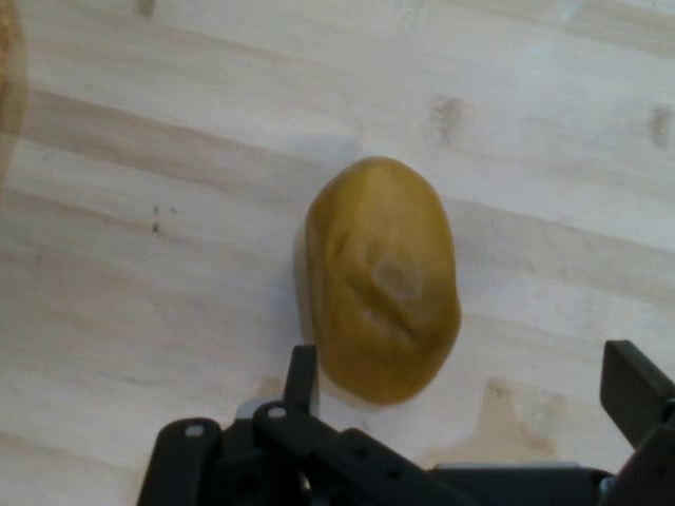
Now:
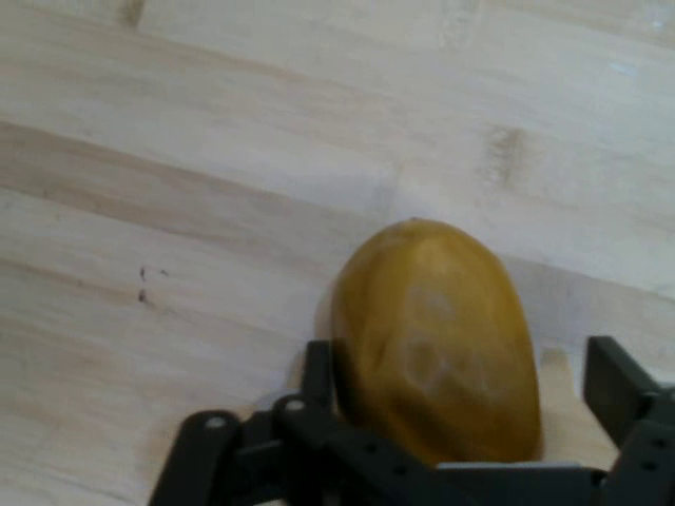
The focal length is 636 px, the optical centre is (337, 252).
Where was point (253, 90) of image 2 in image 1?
[244, 67]
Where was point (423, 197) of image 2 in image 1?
[380, 151]
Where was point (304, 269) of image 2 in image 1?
[285, 207]
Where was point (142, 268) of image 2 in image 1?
[156, 206]
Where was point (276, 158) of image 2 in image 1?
[263, 121]
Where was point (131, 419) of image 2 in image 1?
[149, 321]
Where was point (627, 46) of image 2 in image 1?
[542, 34]
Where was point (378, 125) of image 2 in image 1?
[344, 96]
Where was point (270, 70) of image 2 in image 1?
[257, 52]
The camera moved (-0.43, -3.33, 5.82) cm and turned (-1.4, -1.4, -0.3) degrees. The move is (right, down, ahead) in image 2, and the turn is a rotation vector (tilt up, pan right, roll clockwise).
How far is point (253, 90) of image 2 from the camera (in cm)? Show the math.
In image 1: (244, 67)
Lens distortion: small
With the camera's turn undone = (244, 67) rotated by (1.4, 1.4, 0.3) degrees = (260, 50)
Parallax in y = 50 − 90 = -40 px
Pixels from centre = 50 − 252 = -202 px
Depth = (focal length × move down − pixels from centre × move ahead) / parallax = (636 × (-3.33) − (-202) × 5.82) / (-40) = (-2117.88 − (-1175.64)) / (-40) = -942.24 / (-40) = 23.6 cm
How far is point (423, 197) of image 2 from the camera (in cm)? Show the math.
In image 1: (380, 151)
Lens distortion: small
With the camera's turn undone = (380, 151) rotated by (1.4, 1.4, 0.3) degrees = (396, 135)
Parallax in y = 135 − 197 = -62 px
Pixels from centre = 135 − 252 = -117 px
Depth = (focal length × move down − pixels from centre × move ahead) / parallax = (636 × (-3.33) − (-117) × 5.82) / (-62) = (-2117.88 − (-680.94)) / (-62) = -1436.94 / (-62) = 23.2 cm
